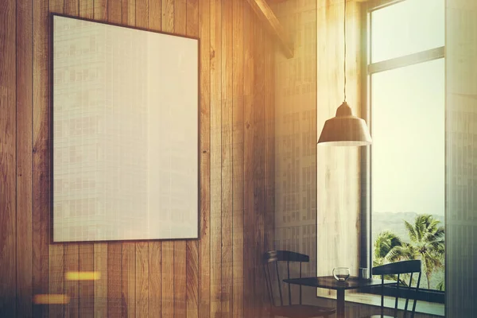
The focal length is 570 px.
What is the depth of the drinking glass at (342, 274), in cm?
354.1
